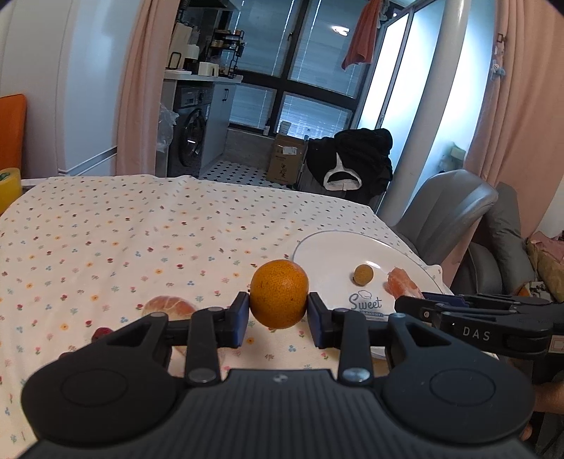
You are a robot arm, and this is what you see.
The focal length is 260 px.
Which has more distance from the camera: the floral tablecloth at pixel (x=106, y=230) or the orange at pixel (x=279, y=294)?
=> The floral tablecloth.
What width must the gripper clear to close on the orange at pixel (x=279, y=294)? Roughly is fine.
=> Roughly 3 centimetres.
